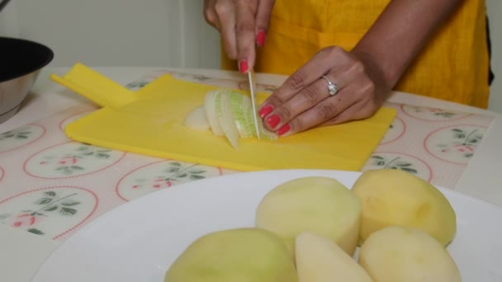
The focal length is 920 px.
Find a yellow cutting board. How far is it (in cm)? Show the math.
Pixel: (182, 143)
Endpoints: (50, 76), (370, 152)
Size in pixels = √((370 - 50)² + (152 - 76)²) = 329 px
Actual size ≈ 31.8 cm
Depth = focal length × actual size / size in pixels = 920 × 31.8 / 329 = 88.9 cm
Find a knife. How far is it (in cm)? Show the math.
Pixel: (253, 99)
Endpoints: (250, 69), (258, 139)
Size in pixels = √((258 - 250)² + (139 - 69)²) = 70 px
Actual size ≈ 7.2 cm
Depth = focal length × actual size / size in pixels = 920 × 7.2 / 70 = 94.6 cm
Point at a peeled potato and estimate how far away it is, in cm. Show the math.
Pixel: (311, 211)
Endpoints: (258, 205), (360, 217)
Size in pixels = √((360 - 258)² + (217 - 205)²) = 103 px
Actual size ≈ 6.9 cm
Depth = focal length × actual size / size in pixels = 920 × 6.9 / 103 = 61.6 cm
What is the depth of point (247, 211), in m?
0.671
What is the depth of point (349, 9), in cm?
104.8
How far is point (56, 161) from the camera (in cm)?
83.7
